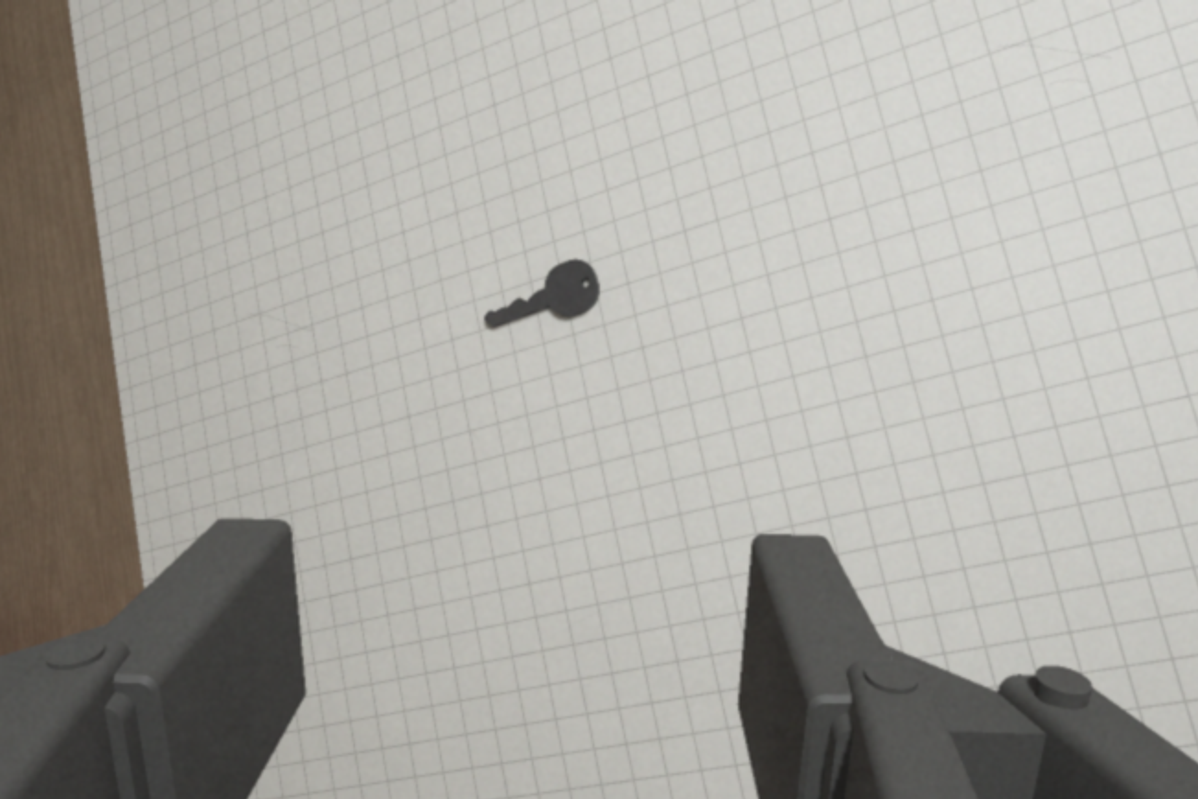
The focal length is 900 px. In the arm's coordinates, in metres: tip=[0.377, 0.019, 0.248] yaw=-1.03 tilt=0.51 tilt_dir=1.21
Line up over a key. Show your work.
Key: pixel (554, 295)
Going straight down, the gripper lands at: (789, 550)
Gap right in the picture ≈ -0.103 m
Gap up in the picture ≈ 0.107 m
Picture right, in the arm's axes = (cos(yaw), sin(yaw)) = (cos(-1.03), sin(-1.03)) = (0.515, -0.857)
Picture up, in the arm's axes = (-sin(yaw), cos(yaw)) = (0.857, 0.515)
Move = gap right * picture right + gap up * picture up = -0.103 * (0.515, -0.857) + 0.107 * (0.857, 0.515) = (0.039, 0.143) m
Goal = tip + move = (0.377, 0.019) + (0.039, 0.143) = (0.416, 0.162) m
Length of the move = sqrt(0.039^2 + 0.143^2) = 0.148 m
Already lined up (within 0.02 m)? 0.148 >= 0.02, so no
